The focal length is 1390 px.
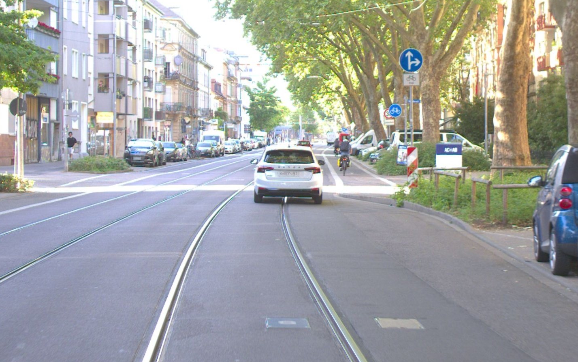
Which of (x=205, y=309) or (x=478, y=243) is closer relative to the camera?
(x=205, y=309)

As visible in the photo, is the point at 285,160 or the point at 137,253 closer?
the point at 137,253

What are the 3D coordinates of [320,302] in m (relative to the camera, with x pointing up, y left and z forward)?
(-1.16, -0.30, 13.39)

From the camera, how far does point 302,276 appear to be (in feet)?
52.2

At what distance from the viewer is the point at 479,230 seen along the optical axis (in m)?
25.0

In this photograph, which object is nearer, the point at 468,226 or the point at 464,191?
the point at 468,226

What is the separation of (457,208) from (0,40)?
719 inches

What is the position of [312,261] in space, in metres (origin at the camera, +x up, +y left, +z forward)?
(-1.03, -0.31, 17.91)

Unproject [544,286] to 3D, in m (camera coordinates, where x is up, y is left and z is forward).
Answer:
(-1.16, -2.86, 15.53)

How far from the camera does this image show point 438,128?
6614 cm

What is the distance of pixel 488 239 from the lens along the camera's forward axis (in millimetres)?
23069

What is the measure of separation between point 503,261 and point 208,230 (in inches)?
268

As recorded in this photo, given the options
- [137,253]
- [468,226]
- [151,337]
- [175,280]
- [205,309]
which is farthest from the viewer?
[468,226]

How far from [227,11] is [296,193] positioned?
43.6 metres

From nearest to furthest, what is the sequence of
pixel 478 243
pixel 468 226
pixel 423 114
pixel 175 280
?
1. pixel 175 280
2. pixel 478 243
3. pixel 468 226
4. pixel 423 114

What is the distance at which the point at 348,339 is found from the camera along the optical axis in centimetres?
1101

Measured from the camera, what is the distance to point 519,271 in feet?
56.4

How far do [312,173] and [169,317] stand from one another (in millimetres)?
21234

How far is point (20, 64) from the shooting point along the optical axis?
4500 centimetres

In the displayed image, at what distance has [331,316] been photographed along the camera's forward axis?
40.7ft

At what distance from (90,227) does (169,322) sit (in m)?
13.2

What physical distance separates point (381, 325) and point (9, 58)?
106 feet

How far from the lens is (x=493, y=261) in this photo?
18.5 metres
